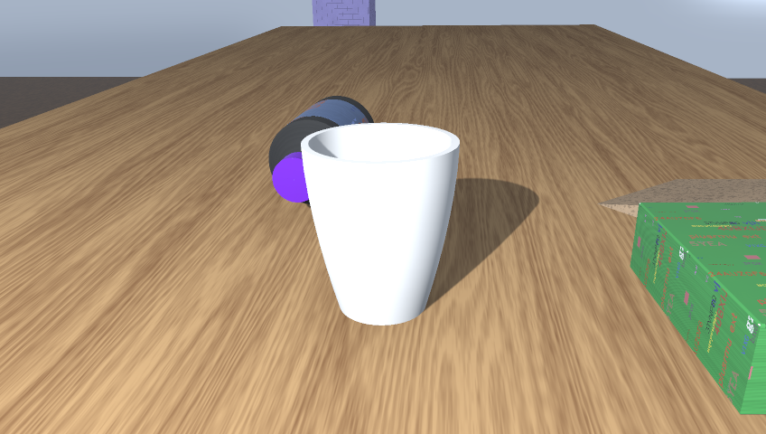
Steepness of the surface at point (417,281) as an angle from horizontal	77°
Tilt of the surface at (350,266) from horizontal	78°
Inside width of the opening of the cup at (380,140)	6.5 cm
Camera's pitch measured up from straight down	69°
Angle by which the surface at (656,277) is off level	90°
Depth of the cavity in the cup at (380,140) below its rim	7.5 cm
